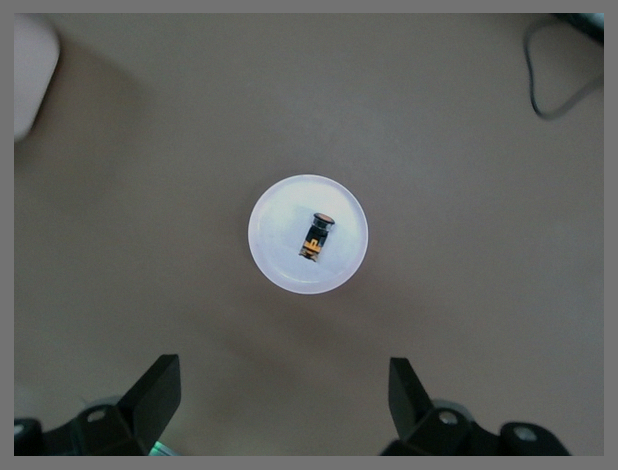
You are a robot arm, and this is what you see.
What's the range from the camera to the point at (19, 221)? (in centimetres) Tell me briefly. 60.6 centimetres from the camera.
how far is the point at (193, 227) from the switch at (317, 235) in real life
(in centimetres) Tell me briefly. The distance is about 21.0 centimetres.
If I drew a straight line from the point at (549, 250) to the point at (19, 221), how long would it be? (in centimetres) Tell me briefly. 87.0 centimetres or so.
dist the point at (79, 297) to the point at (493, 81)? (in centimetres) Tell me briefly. Somewhere around 75.5 centimetres.
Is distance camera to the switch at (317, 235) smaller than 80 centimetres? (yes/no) yes
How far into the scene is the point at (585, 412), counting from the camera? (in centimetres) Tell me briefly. Somewhere near 57.0 centimetres.
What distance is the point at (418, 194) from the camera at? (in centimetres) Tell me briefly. I'd estimate 54.6 centimetres.
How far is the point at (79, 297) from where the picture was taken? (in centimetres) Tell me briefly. 61.6 centimetres from the camera.
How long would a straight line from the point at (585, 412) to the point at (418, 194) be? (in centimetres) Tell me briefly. It comes to 44.5 centimetres.
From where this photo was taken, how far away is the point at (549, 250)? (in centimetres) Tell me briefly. 54.1 centimetres or so.
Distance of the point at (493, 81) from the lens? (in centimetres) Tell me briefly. Its depth is about 51.5 centimetres.
